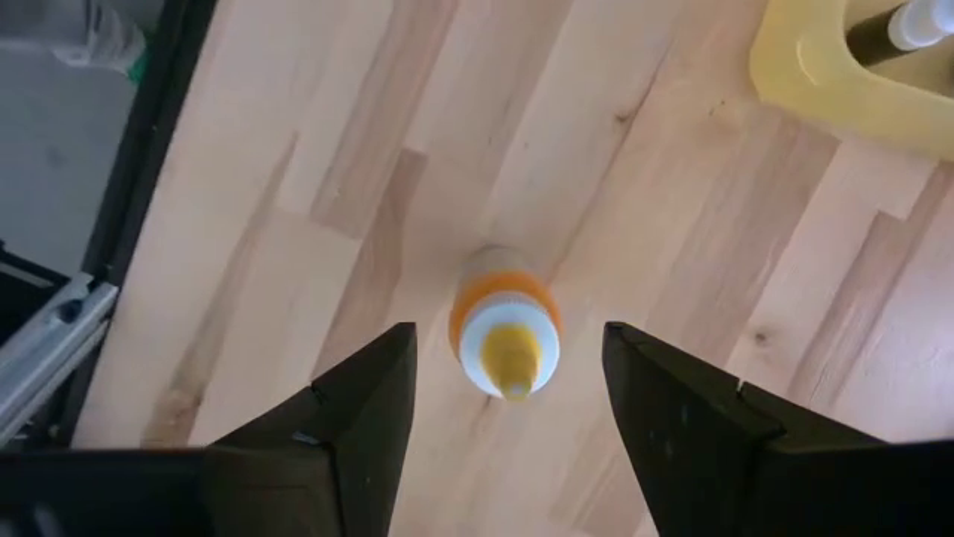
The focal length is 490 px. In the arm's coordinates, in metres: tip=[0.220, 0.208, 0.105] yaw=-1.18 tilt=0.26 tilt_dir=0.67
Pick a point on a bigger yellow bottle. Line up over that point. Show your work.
Bigger yellow bottle: pixel (504, 313)
Spot straight below the gripper: (521, 334)
Gap right in the picture ~ -0.005 m
Gap up in the picture ~ 0.004 m
Picture right, in the arm's axes = (cos(yaw), sin(yaw)) = (cos(-1.18), sin(-1.18)) = (0.381, -0.925)
Picture up, in the arm's axes = (-sin(yaw), cos(yaw)) = (0.925, 0.381)
Move = gap right * picture right + gap up * picture up = -0.005 * (0.381, -0.925) + 0.004 * (0.925, 0.381) = (0.002, 0.006) m
Goal = tip + move = (0.220, 0.208) + (0.002, 0.006) = (0.222, 0.214) m
Length of the move = sqrt(0.002**2 + 0.006**2) = 0.006 m
Lined up before the move (within 0.02 m)? 0.006 < 0.02, so yes
